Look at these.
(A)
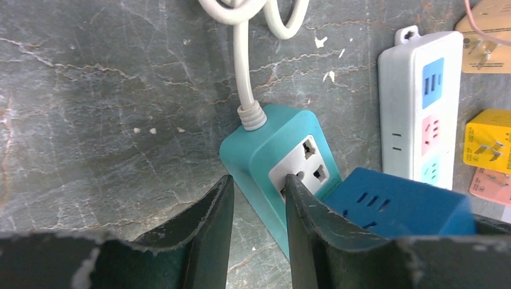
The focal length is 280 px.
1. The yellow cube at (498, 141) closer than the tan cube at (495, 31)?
Nope.
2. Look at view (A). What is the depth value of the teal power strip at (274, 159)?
I'd estimate 139 millimeters.
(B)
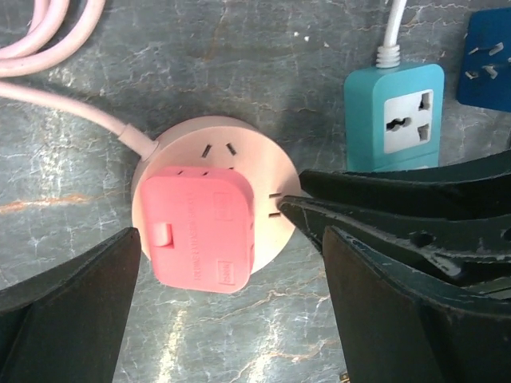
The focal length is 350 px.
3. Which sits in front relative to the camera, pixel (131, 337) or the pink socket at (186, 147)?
It's the pink socket at (186, 147).
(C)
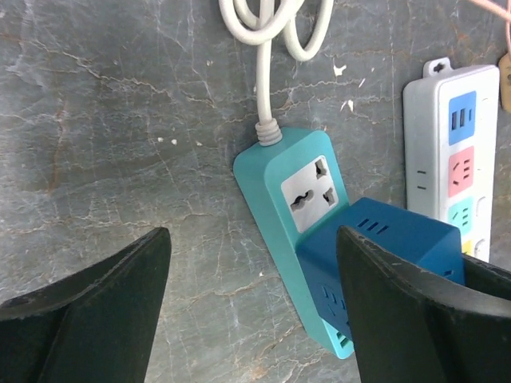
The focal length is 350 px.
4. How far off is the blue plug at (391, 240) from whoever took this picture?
Maybe 168 millimeters.
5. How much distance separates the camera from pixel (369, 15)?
226 millimeters from the camera.
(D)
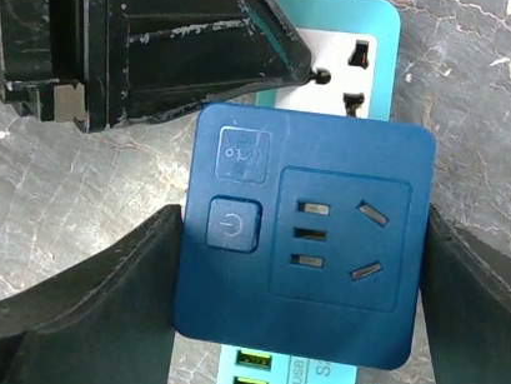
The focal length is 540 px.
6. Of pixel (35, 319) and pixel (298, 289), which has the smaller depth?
Pixel (35, 319) is in front.
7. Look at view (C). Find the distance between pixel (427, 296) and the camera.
Maybe 76 millimeters.
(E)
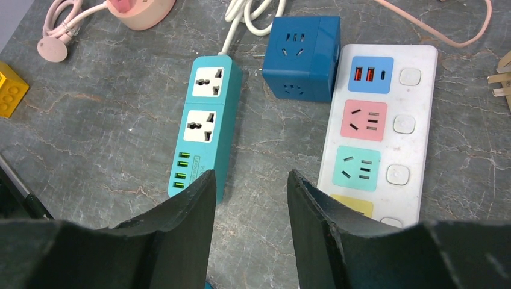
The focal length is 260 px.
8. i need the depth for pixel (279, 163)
The depth is 266 millimeters.
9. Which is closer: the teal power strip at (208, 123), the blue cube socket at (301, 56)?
That's the blue cube socket.
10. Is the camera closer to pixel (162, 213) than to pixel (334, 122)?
Yep.
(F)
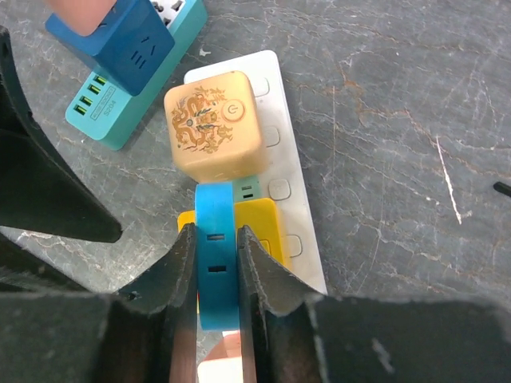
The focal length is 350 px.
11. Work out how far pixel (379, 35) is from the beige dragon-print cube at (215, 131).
It's about 185 millimeters.
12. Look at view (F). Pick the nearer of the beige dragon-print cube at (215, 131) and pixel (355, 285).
Closer: the beige dragon-print cube at (215, 131)
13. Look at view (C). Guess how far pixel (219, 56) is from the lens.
Around 182 millimeters.
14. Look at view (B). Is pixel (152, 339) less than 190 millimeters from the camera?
Nope.
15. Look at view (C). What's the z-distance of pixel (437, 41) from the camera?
Roughly 265 millimeters from the viewpoint.
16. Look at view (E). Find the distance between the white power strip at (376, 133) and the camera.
About 215 millimeters.
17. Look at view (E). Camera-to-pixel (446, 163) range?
220 millimeters or so.
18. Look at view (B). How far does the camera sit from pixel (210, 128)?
Approximately 180 millimeters.
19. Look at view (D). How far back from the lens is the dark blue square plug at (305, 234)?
Close to 129 millimeters.
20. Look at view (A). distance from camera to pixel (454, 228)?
Maybe 116 millimeters.
